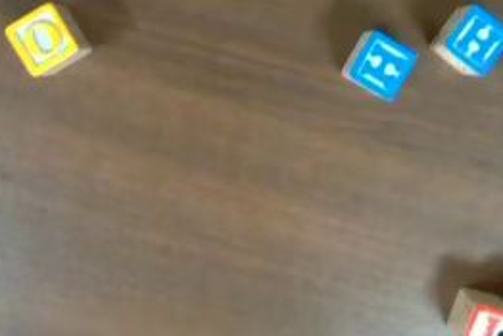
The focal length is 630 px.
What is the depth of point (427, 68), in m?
0.39
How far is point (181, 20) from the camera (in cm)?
37.4
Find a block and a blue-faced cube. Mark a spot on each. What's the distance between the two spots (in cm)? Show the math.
Block: pixel (48, 41), depth ≈ 34.2 cm
Blue-faced cube: pixel (381, 64), depth ≈ 35.4 cm
Gap across the image ≈ 18.4 cm
Depth gap = 35.4 − 34.2 = 1.2 cm
Total distance = √(gap across the image² + depth gap²) = √(18.4² + 1.2²) = 18.4 cm
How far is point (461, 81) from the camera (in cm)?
39.0
